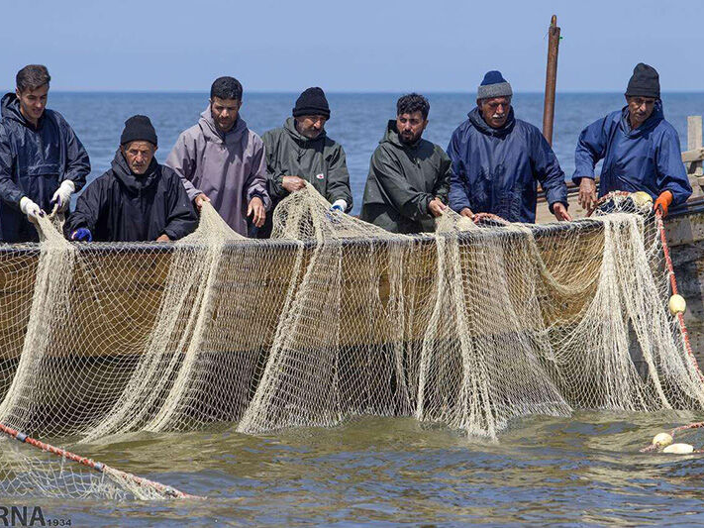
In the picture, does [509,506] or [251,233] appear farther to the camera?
[251,233]

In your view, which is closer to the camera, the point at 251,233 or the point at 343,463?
the point at 343,463

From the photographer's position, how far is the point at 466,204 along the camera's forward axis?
1682 centimetres

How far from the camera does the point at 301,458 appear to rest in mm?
14413

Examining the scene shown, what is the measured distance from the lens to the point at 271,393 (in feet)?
48.6

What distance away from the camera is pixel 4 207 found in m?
15.8

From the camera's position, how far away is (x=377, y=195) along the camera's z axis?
55.0ft

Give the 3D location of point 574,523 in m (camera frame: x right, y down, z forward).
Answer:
(1.13, 1.32, 12.30)

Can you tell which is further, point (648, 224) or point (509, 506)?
point (648, 224)

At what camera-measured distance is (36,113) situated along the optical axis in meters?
15.3

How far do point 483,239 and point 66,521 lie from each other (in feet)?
13.2

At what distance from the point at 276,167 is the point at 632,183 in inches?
97.3

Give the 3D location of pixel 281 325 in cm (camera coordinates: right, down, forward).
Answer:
(-43, 38, 1490)

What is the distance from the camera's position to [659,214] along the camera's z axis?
642 inches

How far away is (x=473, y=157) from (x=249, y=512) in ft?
16.5

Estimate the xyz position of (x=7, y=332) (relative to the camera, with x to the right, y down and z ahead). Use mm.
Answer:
(-2006, 398, 14080)

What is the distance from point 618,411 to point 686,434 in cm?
117

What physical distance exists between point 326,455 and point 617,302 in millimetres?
2488

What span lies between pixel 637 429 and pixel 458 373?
1.22 meters

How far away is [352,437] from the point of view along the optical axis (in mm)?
15305

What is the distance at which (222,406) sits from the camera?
15.4 metres
